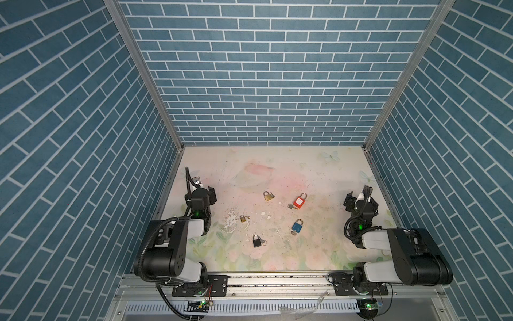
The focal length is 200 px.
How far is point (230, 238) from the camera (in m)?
0.869
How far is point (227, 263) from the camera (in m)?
0.808
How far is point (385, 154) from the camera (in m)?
1.104
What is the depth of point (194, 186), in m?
0.798
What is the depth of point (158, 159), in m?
1.042
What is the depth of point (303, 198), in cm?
99.3
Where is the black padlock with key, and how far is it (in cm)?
(257, 241), 85.5 cm
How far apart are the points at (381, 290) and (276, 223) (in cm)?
47.0
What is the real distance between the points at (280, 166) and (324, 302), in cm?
65.7
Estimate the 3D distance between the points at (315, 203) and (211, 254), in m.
0.535
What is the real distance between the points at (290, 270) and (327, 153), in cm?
70.3
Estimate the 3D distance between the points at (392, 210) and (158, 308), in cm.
112.3
